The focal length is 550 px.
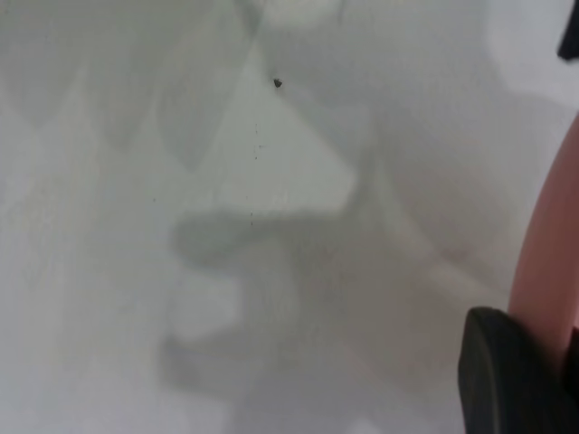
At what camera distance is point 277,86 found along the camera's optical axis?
11.76 inches

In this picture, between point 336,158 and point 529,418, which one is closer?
point 529,418

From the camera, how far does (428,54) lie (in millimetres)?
309

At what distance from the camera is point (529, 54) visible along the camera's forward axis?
1.034 feet

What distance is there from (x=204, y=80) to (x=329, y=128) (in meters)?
0.071

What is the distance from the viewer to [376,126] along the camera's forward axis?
0.304 metres

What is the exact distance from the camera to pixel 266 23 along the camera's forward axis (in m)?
0.299

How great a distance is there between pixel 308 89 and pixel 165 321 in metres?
0.145

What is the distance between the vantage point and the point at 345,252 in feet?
0.986

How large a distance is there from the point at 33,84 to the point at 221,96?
0.094 m

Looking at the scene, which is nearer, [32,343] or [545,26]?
[32,343]

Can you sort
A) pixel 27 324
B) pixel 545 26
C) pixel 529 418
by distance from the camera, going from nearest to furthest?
pixel 529 418 < pixel 27 324 < pixel 545 26

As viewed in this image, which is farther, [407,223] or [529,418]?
[407,223]

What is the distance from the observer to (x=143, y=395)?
0.287 m

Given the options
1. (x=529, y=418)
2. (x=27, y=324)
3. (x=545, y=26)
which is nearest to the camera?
(x=529, y=418)

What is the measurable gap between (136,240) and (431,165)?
0.538 ft

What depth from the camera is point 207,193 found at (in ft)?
0.962

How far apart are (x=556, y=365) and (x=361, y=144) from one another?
8.41 inches

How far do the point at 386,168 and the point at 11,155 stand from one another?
19.5cm

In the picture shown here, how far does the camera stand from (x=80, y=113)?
0.942 ft

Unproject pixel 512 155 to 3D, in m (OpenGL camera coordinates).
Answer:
(0.121, 0.038, -0.313)

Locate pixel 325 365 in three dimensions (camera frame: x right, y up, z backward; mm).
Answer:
(16, -76, -298)

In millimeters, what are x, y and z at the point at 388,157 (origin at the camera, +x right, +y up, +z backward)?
(51, 36, -305)
